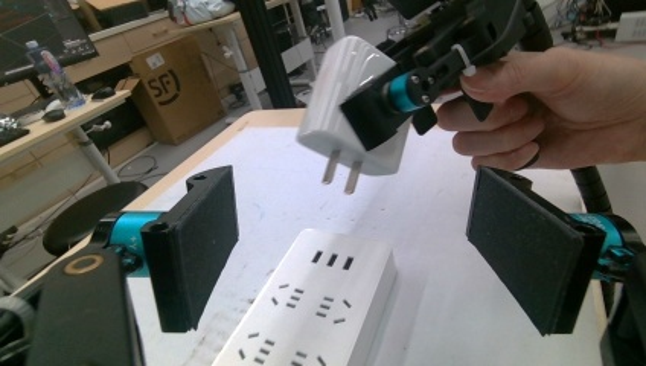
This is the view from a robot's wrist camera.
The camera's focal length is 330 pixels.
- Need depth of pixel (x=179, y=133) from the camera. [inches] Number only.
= 92.6
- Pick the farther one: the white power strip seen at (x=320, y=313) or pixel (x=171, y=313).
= white power strip seen at (x=320, y=313)
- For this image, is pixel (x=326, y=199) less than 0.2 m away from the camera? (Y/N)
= N
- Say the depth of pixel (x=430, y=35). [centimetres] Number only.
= 18.3
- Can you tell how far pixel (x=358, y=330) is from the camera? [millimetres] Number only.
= 211
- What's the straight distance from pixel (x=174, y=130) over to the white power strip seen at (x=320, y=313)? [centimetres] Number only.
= 238.5
